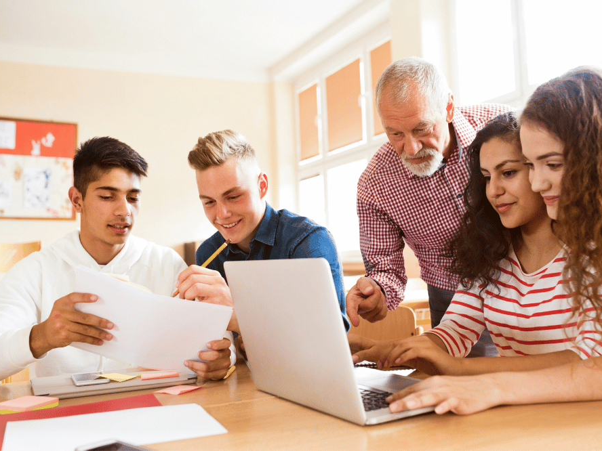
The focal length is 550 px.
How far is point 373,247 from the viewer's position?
2.01m

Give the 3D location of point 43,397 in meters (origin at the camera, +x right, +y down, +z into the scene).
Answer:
(-0.48, 0.32, 1.02)

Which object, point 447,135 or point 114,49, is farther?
point 114,49

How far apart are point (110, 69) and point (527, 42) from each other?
373 cm

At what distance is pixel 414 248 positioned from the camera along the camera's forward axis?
81.7 inches

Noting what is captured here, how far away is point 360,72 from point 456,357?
4.11 meters

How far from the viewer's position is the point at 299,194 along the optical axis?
589 cm

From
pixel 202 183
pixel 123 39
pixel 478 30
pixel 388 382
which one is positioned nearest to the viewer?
pixel 388 382

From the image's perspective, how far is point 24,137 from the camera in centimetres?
483

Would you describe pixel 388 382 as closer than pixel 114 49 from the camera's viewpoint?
Yes

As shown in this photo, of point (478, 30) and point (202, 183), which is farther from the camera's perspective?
point (478, 30)

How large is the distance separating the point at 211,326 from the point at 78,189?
3.11 feet

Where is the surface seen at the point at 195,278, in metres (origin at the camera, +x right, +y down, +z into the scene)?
(-0.23, 0.12, 1.21)

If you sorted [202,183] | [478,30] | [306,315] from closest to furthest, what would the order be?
[306,315], [202,183], [478,30]

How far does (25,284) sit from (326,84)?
4.18 m

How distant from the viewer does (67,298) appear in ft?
3.53

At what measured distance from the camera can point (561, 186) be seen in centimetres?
104

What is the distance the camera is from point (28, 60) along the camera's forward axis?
4.90m

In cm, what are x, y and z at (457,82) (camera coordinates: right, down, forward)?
(107, -97, 370)

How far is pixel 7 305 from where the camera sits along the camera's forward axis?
4.92 feet

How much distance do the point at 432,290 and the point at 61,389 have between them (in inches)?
55.1

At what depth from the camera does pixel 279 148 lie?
5824 millimetres

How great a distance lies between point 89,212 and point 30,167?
3569 mm
